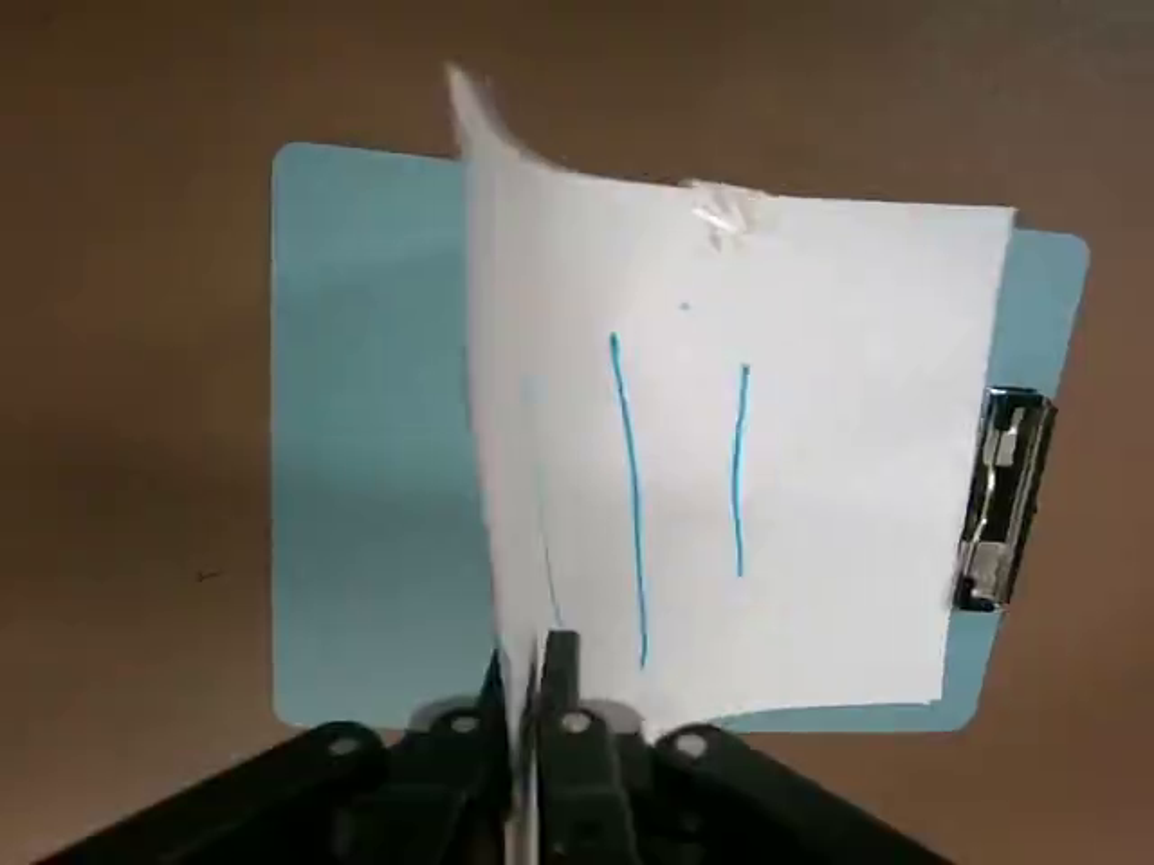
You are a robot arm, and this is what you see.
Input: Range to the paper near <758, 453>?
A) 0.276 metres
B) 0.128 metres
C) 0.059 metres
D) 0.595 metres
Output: A) 0.276 metres
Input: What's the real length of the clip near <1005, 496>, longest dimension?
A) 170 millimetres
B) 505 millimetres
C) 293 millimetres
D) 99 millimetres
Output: D) 99 millimetres
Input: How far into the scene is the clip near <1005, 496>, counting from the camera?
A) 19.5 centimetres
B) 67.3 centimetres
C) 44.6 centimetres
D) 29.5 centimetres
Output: D) 29.5 centimetres
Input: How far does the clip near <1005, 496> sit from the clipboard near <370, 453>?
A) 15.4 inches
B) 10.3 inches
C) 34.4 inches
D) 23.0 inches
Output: B) 10.3 inches
